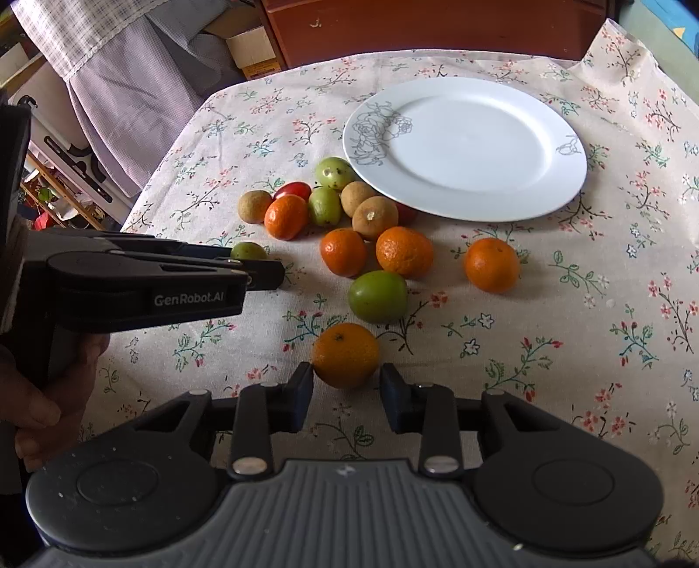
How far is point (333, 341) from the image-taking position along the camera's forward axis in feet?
0.457

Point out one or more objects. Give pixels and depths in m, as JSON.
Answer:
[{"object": "mandarin", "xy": [345, 354], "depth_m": 0.137}]

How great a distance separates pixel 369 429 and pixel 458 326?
7.5 cm

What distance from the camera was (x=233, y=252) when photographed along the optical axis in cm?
21.1

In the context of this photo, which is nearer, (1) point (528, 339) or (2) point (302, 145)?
(1) point (528, 339)

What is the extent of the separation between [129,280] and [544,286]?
210 mm

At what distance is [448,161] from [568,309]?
0.141 m

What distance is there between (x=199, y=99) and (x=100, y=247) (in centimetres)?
52.4

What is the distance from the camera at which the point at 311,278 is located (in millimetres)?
214

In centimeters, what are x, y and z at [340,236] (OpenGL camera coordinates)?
(-0.3, 3.4, -19.3)

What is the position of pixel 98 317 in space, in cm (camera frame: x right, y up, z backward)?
(-8.0, -0.8, -8.3)

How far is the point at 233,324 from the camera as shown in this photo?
0.211m

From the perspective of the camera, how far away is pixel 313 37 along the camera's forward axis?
0.327m

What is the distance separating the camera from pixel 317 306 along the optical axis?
20.3cm

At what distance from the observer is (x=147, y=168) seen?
56.2cm

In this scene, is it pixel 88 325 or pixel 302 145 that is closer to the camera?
pixel 88 325

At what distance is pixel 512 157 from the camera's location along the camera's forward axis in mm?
220

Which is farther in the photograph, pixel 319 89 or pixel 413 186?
pixel 319 89
